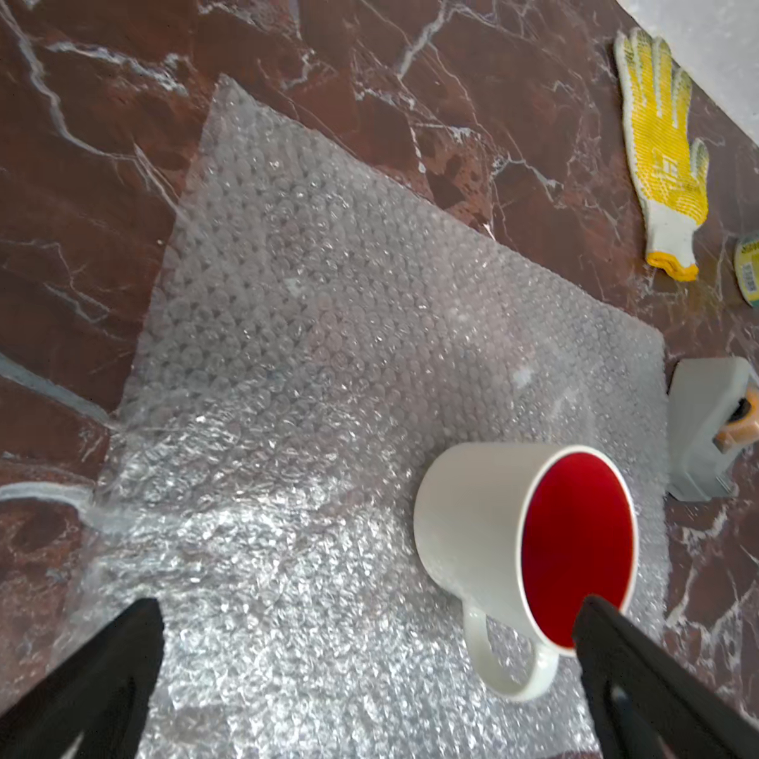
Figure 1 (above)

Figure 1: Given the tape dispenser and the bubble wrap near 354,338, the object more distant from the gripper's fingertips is the tape dispenser.
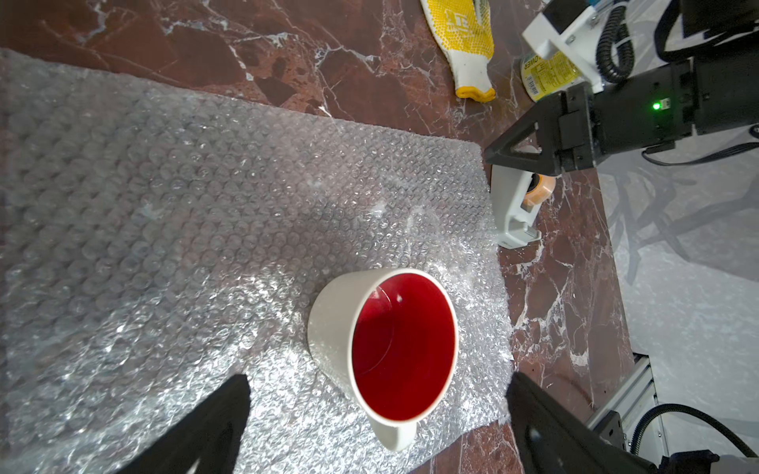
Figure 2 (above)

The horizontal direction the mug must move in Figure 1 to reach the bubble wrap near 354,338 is left.
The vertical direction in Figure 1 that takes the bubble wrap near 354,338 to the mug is down.
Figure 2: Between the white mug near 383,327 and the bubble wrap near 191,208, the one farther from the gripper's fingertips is the bubble wrap.
